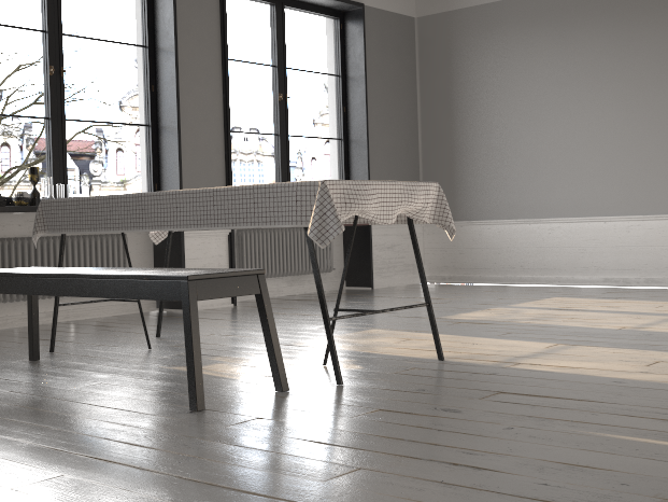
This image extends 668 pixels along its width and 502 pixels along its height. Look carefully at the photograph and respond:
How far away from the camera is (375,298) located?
25.2 feet

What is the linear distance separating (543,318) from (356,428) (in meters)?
3.19

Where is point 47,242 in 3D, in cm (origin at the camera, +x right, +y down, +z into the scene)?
(-193, -5, 636)

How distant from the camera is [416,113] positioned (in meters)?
9.42

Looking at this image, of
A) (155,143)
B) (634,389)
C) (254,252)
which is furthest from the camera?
(254,252)

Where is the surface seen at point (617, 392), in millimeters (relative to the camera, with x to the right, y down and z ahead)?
(982, 489, 3346)

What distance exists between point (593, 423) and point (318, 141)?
53925mm

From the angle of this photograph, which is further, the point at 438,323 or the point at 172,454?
the point at 438,323

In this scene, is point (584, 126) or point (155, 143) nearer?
point (155, 143)

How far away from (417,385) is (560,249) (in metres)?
5.27

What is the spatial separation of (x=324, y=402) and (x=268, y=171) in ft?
164

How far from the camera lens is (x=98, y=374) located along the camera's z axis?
4091 millimetres

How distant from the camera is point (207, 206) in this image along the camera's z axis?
4.00 m

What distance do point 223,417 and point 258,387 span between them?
563mm

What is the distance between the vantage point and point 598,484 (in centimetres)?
222

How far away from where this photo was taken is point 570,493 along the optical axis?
2.14 m

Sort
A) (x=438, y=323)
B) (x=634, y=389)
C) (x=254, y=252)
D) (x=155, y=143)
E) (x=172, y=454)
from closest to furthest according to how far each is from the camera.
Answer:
1. (x=172, y=454)
2. (x=634, y=389)
3. (x=438, y=323)
4. (x=155, y=143)
5. (x=254, y=252)

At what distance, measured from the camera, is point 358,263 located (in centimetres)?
886

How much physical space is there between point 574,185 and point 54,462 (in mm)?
6656

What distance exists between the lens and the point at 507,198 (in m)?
8.88

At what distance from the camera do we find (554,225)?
28.2 ft

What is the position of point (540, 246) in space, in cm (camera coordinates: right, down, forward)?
(186, -5, 869)

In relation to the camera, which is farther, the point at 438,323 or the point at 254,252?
the point at 254,252
